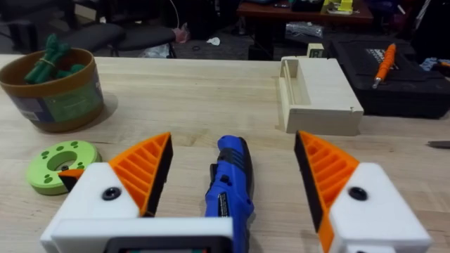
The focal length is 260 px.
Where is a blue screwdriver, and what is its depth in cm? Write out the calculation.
Location: (228, 183)
Edge pixels: (206, 193), (252, 194)
Apparent size = √((252 - 206)² + (194 - 193)²) = 46 px
Real size ≈ 5.6 cm
Distance from the camera = focal length · real size / apparent size = 260 · 5.6 / 46 = 31.7 cm
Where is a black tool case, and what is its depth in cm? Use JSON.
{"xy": [394, 70], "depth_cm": 46.0}
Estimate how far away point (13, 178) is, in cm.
36.1
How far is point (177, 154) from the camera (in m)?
0.394
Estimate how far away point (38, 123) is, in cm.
41.7
